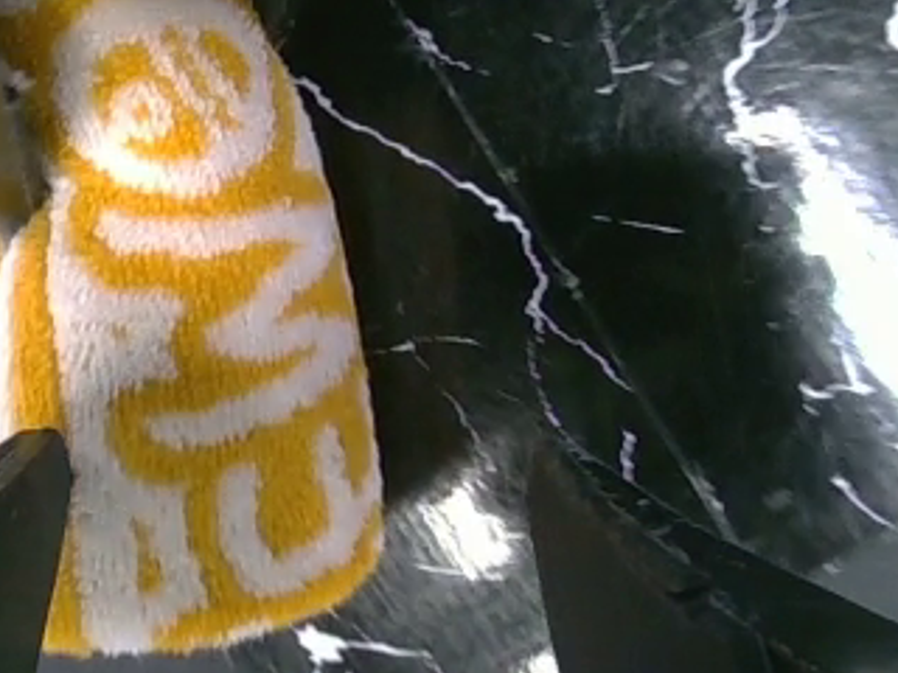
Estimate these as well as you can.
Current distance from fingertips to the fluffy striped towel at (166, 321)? approximately 28 millimeters
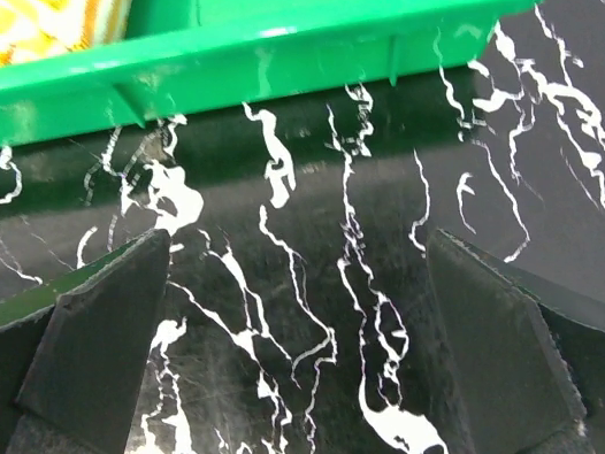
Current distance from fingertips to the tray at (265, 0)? approximately 168 millimeters
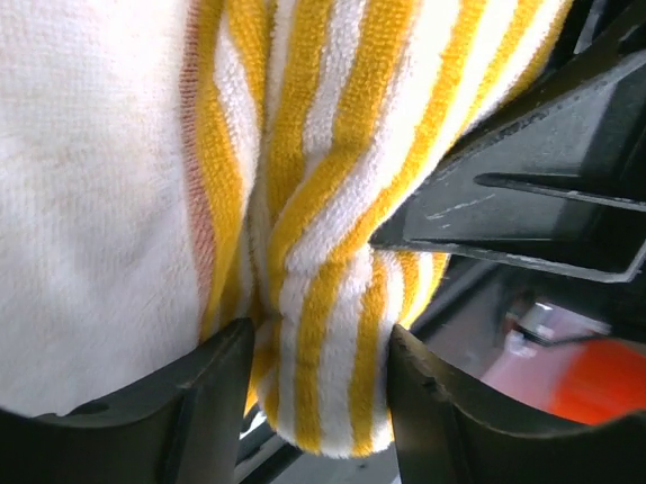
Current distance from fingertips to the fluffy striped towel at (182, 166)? approximately 70 millimeters
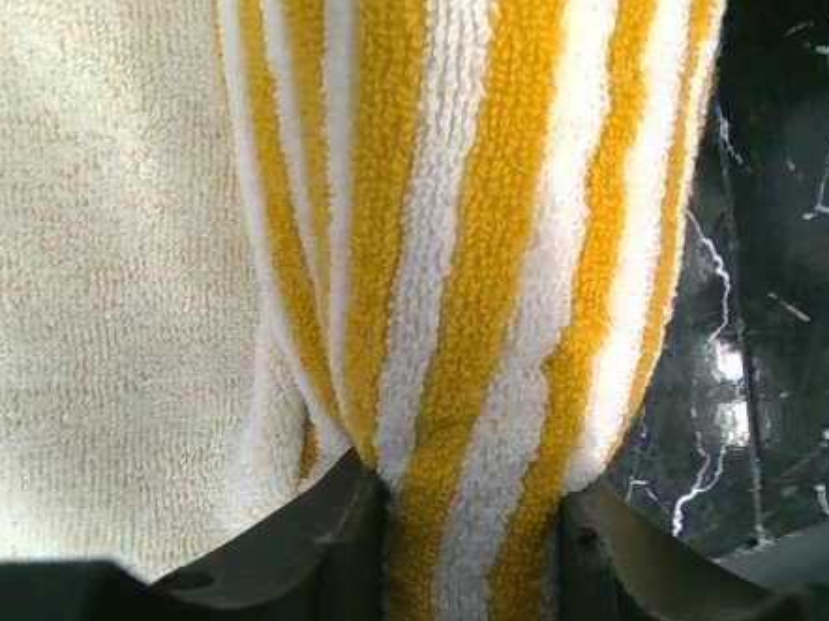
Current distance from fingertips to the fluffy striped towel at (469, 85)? approximately 80 millimeters
